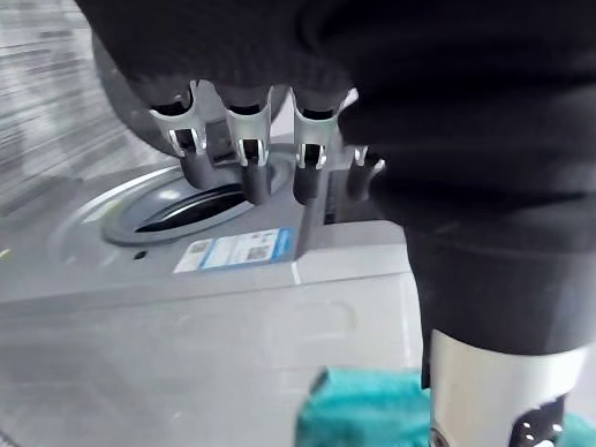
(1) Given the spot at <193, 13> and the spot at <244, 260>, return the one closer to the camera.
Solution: The spot at <193, 13>
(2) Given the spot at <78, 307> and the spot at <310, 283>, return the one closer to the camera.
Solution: The spot at <310, 283>
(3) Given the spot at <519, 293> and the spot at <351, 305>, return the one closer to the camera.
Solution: The spot at <519, 293>
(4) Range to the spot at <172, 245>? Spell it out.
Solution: Forty-five centimetres
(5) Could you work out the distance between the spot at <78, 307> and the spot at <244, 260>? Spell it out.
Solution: Twenty-two centimetres
